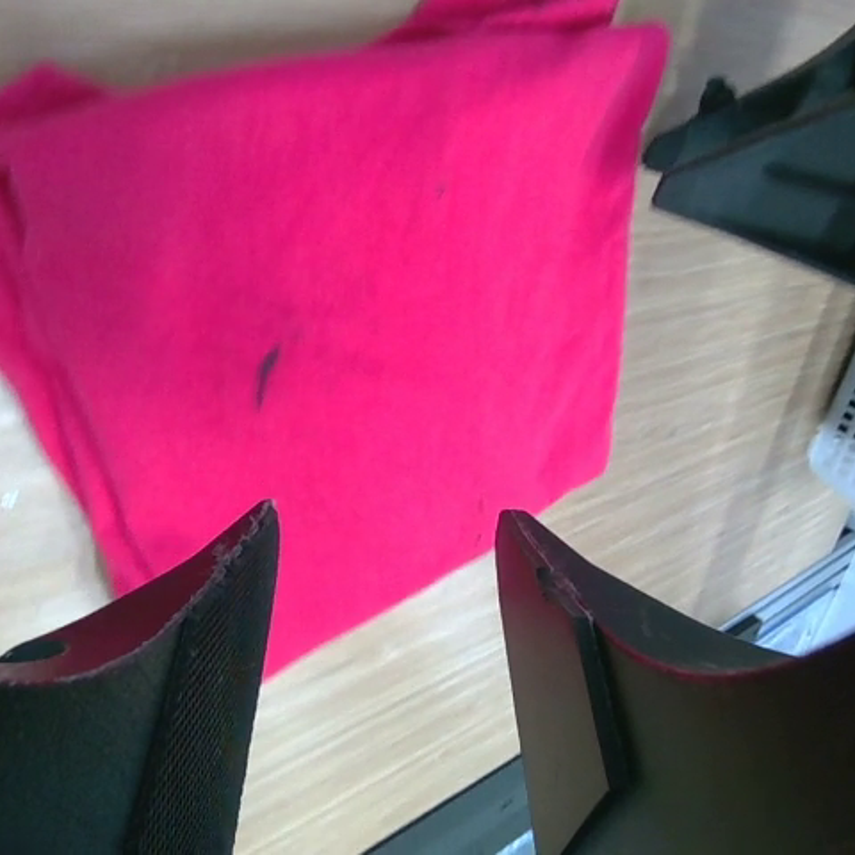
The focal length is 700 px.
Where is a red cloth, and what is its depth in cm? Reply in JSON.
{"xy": [317, 284], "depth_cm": 20.5}
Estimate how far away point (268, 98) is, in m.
0.17
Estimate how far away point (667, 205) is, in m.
0.24
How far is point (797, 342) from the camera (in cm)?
47.1
